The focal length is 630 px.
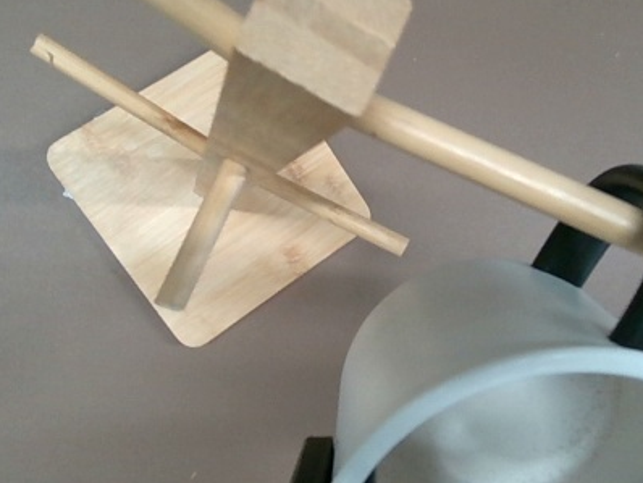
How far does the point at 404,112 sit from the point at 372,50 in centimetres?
2.3

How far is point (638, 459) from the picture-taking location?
16.4cm

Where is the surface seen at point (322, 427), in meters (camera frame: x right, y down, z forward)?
(0.001, 0.136, 0.456)

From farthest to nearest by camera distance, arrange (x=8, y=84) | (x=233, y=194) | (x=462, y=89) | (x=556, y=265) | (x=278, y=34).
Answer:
(x=462, y=89) > (x=8, y=84) > (x=233, y=194) > (x=556, y=265) > (x=278, y=34)

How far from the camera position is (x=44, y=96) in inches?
16.53

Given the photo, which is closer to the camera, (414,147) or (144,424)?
(414,147)

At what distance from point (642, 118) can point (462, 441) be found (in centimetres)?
43.3

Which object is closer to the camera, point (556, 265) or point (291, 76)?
point (291, 76)

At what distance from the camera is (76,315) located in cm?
42.2

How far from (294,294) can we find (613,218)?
1.091 feet

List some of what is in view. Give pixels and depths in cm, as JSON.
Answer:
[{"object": "rack peg", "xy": [501, 173], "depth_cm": 13.6}, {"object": "cup", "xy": [566, 462], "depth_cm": 18.5}]

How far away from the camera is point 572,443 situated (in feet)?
0.609

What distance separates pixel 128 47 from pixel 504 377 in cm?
39.2

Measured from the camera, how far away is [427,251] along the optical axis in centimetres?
47.4

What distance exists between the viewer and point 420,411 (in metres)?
0.110

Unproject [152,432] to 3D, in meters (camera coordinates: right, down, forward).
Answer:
(-0.114, 0.129, 0.431)

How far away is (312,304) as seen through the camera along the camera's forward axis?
45.5 centimetres

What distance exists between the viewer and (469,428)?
0.630 feet
